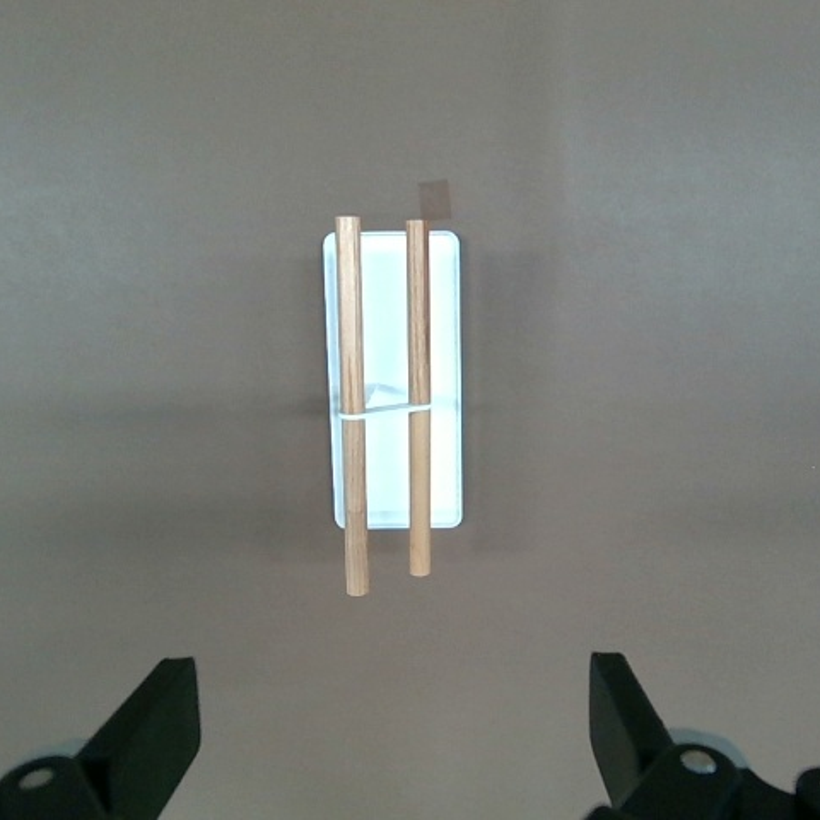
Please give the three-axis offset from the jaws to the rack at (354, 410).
left by 40 millimeters, up by 46 millimeters, forward by 233 millimeters
